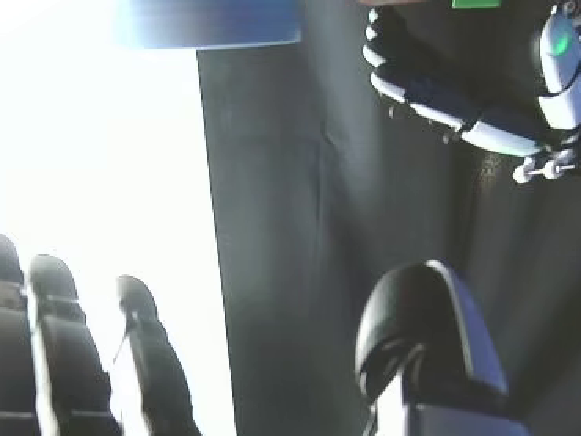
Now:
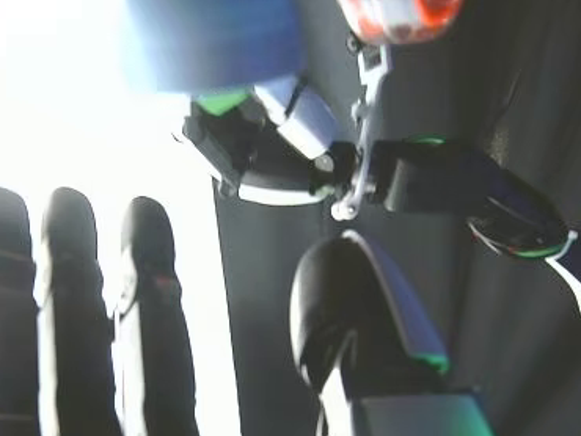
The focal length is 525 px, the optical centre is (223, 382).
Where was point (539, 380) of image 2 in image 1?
[531, 378]
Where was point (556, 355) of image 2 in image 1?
[549, 353]
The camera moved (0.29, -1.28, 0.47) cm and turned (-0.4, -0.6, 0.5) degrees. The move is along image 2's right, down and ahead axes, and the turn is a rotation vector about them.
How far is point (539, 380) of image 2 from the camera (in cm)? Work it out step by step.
Match in image 1: (531, 378)
Lens distortion: small
Without the rotation = (531, 378) rotated by (0.4, 0.6, -0.5) degrees = (538, 372)
Parallax in y = 372 - 380 = -8 px, too small to triangulate
Estimated depth ≈ 84.2 cm
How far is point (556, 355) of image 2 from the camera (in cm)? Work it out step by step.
Match in image 1: (549, 353)
Lens distortion: small
Without the rotation = (549, 353) rotated by (0.4, 0.6, -0.5) degrees = (557, 346)
Parallax in y = 346 - 355 = -9 px, too small to triangulate
Estimated depth ≈ 81.1 cm
